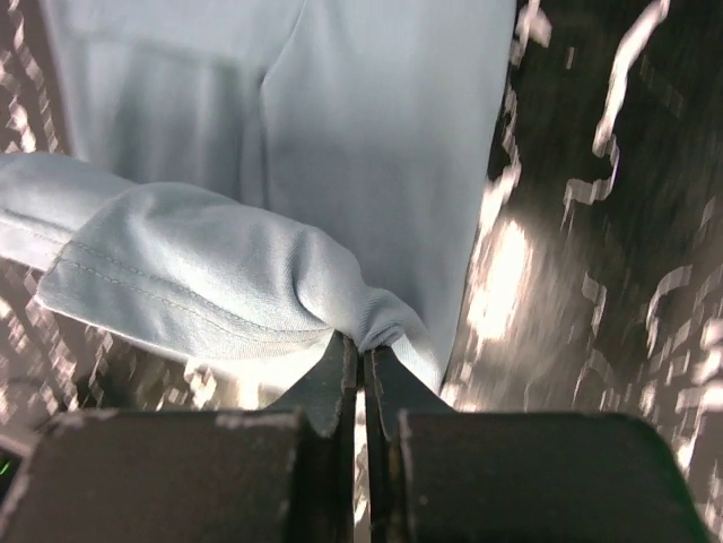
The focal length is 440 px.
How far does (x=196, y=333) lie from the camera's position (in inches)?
5.92

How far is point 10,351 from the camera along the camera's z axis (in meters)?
0.419

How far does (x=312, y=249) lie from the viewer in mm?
139

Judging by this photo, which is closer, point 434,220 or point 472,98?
point 472,98

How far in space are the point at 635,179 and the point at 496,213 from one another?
56 mm

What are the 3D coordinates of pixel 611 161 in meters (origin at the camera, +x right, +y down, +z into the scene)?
(0.099, -0.046, 0.177)

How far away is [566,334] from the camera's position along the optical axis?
0.215 m

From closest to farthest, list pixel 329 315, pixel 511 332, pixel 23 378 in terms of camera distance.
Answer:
1. pixel 329 315
2. pixel 511 332
3. pixel 23 378

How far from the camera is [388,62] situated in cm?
18.5

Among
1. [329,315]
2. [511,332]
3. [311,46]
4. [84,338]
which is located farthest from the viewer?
[84,338]

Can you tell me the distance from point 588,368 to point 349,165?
154mm

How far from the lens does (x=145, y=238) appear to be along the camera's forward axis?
152 mm

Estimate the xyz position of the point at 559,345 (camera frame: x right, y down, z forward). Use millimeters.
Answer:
(96, 34, 219)

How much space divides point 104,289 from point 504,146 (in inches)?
6.52

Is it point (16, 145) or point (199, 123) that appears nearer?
point (199, 123)

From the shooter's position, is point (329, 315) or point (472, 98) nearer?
point (329, 315)

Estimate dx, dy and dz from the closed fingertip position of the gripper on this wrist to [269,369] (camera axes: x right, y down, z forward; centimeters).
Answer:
(-3.2, 1.3, 0.7)

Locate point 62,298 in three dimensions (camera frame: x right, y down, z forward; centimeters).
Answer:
(-10.4, 0.7, 15.0)

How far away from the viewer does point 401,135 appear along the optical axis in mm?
196

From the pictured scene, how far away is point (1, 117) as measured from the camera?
288 mm

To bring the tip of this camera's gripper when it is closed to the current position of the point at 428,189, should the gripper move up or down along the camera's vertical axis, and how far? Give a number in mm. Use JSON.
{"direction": "up", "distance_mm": 59}

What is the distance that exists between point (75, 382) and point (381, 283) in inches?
13.32

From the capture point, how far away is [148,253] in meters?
0.152

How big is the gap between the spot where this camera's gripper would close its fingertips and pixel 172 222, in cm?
7.6

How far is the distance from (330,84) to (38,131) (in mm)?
213

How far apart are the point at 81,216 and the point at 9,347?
352 mm

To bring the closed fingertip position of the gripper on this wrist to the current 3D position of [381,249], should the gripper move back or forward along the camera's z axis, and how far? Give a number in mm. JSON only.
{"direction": "forward", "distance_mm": 71}
